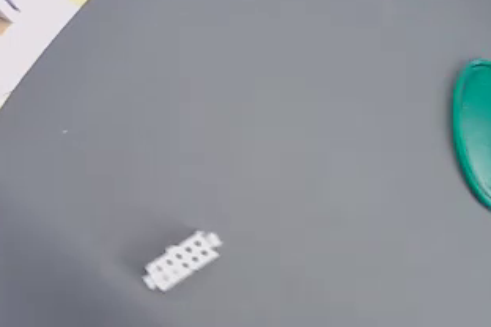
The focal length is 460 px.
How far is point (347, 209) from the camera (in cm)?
17.7
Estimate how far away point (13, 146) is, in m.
0.189
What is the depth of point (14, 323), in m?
0.180
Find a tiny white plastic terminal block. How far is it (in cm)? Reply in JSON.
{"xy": [183, 261], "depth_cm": 15.6}
